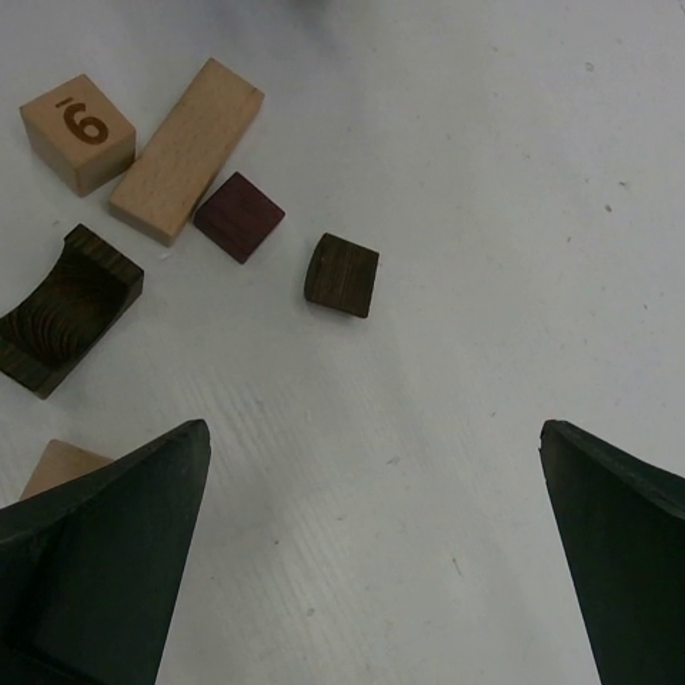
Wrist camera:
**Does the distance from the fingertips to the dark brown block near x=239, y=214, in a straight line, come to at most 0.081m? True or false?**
False

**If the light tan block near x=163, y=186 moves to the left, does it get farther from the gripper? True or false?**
True

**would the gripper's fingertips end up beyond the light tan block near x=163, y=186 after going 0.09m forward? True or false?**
False

